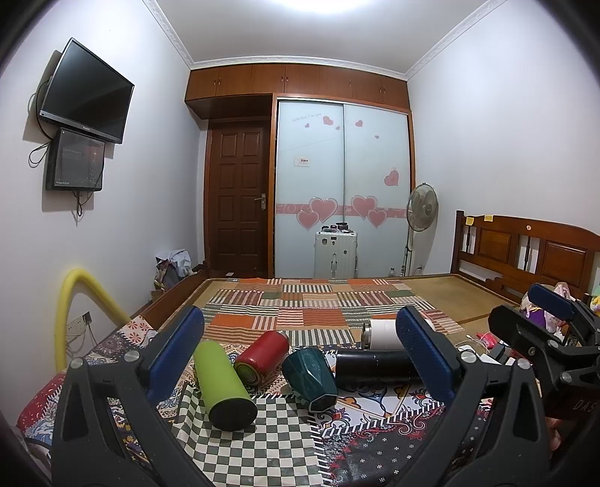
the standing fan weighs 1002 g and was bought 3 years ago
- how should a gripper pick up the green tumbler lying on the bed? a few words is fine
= grip around its middle, gently
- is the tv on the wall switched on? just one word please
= no
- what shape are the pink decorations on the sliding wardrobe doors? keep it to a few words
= heart shapes
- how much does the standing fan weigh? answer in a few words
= 1002 g
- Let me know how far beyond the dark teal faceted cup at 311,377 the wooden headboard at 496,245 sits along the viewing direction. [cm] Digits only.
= 85.1
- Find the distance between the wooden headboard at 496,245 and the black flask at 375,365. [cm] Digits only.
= 146.5
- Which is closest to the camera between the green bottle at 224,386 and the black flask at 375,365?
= green bottle
